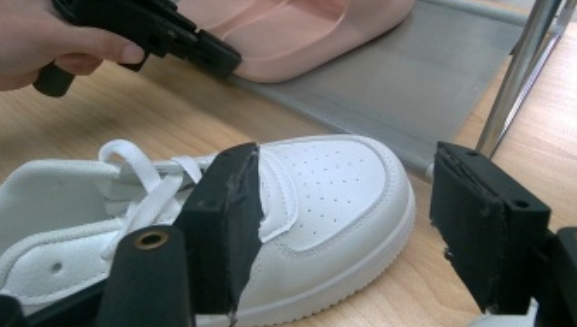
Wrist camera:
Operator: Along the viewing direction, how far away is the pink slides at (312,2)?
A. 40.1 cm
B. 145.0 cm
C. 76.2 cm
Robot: A
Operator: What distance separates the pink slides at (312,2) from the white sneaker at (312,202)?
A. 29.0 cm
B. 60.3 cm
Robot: A
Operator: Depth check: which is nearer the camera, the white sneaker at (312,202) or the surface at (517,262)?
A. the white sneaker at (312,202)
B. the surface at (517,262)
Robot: B
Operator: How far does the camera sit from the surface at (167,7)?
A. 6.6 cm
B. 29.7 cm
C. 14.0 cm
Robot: B
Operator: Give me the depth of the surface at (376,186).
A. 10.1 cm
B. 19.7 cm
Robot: B
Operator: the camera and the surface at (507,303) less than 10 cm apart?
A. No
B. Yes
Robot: B
